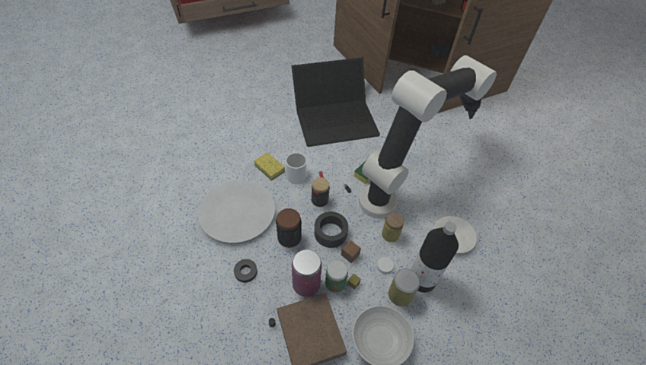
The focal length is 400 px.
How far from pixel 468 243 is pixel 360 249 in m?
0.368

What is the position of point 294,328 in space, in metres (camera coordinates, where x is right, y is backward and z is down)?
(-0.079, -1.121, 0.405)

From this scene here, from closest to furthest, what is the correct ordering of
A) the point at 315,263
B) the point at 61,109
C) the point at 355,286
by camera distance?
the point at 315,263
the point at 355,286
the point at 61,109

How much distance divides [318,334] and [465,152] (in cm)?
93.4

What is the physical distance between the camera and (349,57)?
1.925m

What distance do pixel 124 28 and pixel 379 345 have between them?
193.4 cm

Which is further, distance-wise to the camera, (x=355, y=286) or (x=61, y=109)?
(x=61, y=109)

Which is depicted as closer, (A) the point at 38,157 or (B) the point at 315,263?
(B) the point at 315,263

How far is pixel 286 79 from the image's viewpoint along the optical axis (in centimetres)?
184.8

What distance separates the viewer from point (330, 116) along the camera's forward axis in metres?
1.688

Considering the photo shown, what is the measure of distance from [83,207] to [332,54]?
1.275 meters

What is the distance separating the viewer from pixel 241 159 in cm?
154.1

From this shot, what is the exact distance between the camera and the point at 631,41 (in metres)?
2.163

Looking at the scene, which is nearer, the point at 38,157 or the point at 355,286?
the point at 355,286

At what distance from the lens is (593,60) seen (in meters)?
2.039

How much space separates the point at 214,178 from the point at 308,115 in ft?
1.561

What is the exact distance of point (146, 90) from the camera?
1765mm

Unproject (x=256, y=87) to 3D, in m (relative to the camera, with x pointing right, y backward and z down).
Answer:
(-0.298, -1.804, -0.423)

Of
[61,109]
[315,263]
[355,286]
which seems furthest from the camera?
[61,109]

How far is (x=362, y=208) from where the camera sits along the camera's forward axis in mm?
1405

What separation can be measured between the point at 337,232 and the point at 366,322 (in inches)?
12.44

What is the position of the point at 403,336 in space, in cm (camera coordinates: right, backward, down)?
(22.6, -113.5, 43.3)

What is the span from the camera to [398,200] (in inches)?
57.09
